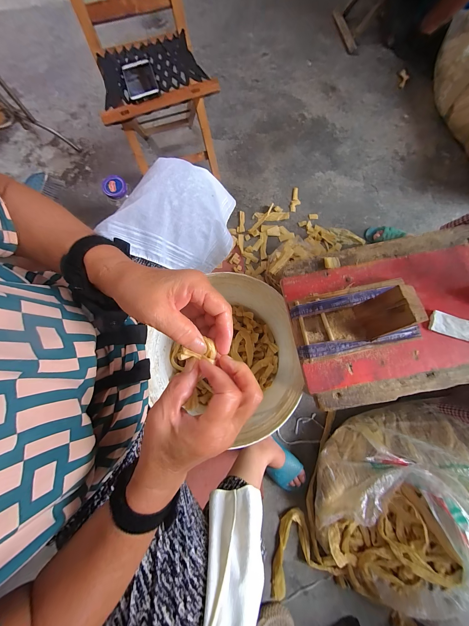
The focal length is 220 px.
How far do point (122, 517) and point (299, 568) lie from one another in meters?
0.781

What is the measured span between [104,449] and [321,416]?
650 mm

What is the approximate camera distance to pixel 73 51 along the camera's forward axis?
1.009m

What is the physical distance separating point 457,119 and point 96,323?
1417 mm

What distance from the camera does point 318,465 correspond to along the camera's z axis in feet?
2.054

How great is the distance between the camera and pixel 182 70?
59.6cm

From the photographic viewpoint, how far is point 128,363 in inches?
12.54

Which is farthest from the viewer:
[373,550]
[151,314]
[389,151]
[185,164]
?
[389,151]

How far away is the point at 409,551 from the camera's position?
562 mm

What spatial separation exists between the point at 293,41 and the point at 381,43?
408mm

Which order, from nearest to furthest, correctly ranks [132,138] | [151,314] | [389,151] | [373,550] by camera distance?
[151,314], [373,550], [132,138], [389,151]

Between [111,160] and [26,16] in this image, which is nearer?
[111,160]

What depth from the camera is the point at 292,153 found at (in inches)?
35.81

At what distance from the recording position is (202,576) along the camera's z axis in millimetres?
303

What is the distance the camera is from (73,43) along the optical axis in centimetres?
101.2

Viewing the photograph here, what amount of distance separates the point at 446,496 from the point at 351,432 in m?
0.207

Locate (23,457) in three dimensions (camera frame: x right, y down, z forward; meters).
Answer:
(-0.185, 0.127, 0.194)

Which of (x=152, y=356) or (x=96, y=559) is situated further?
(x=152, y=356)

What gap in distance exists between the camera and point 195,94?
0.580 metres

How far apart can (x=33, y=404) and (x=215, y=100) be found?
124.5cm

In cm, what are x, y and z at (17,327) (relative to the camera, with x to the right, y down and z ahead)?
(-19.1, 1.3, 19.5)

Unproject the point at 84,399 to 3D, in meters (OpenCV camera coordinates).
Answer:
(-0.172, 0.099, 0.254)

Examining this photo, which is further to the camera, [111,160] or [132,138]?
[111,160]
